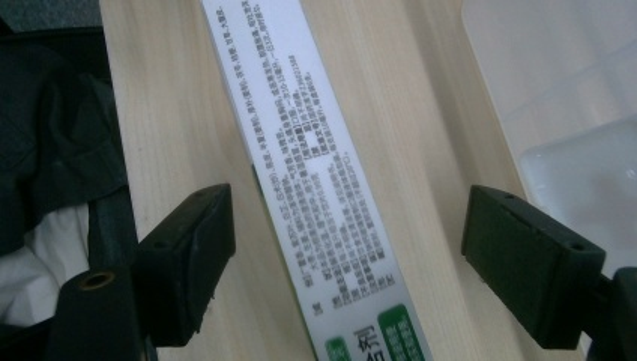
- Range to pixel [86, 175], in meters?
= 0.242
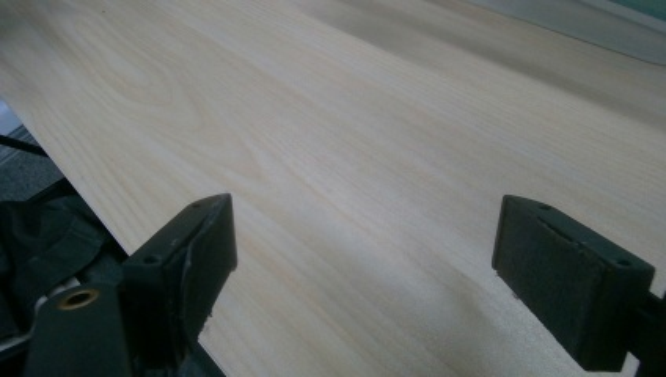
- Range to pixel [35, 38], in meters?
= 0.235
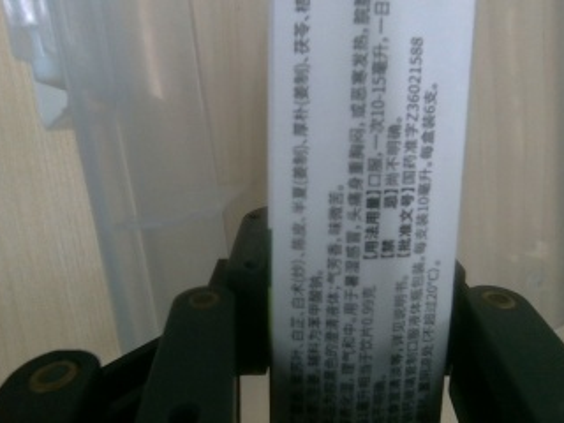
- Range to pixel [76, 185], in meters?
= 0.180
